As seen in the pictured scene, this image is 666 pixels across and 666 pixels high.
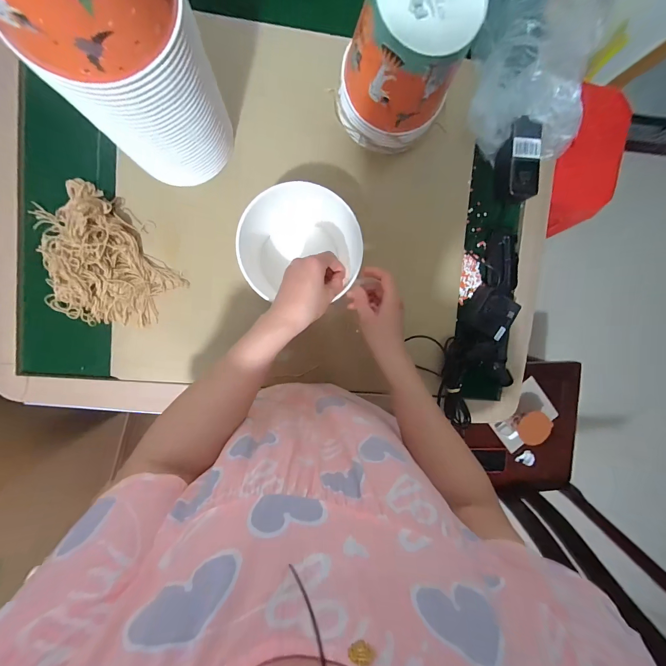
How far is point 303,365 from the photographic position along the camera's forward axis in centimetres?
57.1

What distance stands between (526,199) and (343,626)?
649 millimetres

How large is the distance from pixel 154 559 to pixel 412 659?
16.8 cm

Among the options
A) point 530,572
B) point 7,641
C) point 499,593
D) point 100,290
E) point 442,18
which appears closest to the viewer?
point 7,641

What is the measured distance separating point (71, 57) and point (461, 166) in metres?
0.54

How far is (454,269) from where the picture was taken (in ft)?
1.89

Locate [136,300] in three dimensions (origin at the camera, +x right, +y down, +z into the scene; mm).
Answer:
(-323, -53, 511)

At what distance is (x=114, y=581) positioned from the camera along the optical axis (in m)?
0.19

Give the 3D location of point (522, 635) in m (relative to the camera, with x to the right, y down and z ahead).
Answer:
(0.116, 0.185, 0.190)

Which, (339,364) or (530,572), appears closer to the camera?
(530,572)

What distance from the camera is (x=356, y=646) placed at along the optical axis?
0.17 meters

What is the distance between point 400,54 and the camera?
1.181 ft

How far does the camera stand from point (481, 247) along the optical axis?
0.59 m

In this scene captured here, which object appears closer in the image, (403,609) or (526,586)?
(403,609)

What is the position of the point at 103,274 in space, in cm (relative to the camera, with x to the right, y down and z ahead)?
(-35.4, -9.0, 48.1)

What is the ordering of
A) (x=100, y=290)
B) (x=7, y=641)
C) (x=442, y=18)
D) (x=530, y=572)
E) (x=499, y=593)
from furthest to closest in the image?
(x=100, y=290) → (x=442, y=18) → (x=530, y=572) → (x=499, y=593) → (x=7, y=641)

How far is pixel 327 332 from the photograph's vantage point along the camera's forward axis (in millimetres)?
568

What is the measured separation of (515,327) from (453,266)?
0.16 meters

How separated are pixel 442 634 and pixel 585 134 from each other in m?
1.08

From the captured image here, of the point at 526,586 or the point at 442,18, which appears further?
the point at 442,18

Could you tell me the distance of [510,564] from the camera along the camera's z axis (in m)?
0.25

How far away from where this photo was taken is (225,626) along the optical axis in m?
0.17

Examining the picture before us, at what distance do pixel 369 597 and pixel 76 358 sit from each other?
577 mm
